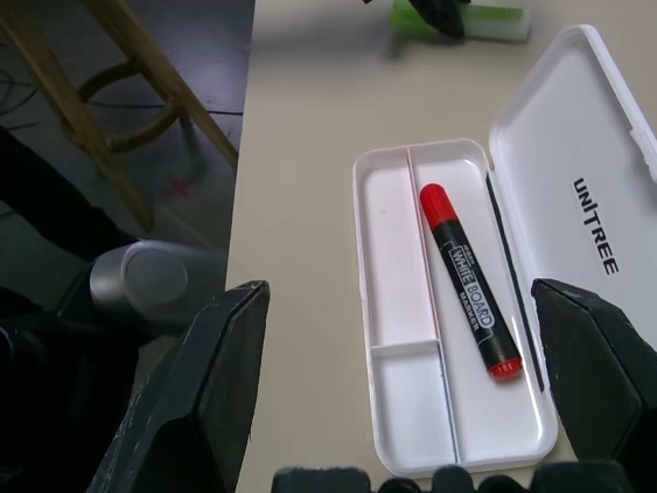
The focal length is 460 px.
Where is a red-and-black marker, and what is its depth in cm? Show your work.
Position in the image: (474, 282)
Edge pixels: (432, 184), (510, 381)
Apparent span = √((510 − 432)² + (381 − 184)²) = 212 px
Physical span ≈ 12.5 cm
Distance from the camera = focal length × physical span ÷ apparent span = 460 × 12.5 ÷ 212 = 27.1 cm
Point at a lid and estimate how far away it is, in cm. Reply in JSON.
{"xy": [585, 188], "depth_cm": 22.4}
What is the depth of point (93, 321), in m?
0.410
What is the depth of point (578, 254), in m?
0.224
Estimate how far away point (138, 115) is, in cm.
149.5
